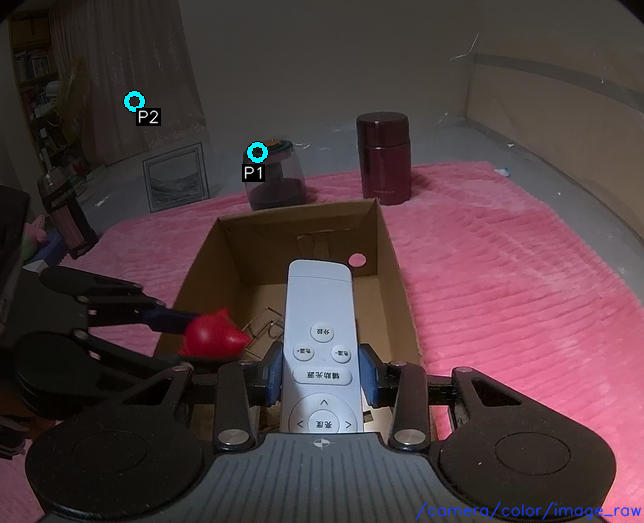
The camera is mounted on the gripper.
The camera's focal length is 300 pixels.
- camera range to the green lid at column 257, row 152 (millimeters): 541
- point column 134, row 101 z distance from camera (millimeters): 1567
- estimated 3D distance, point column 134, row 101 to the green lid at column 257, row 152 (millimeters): 1881
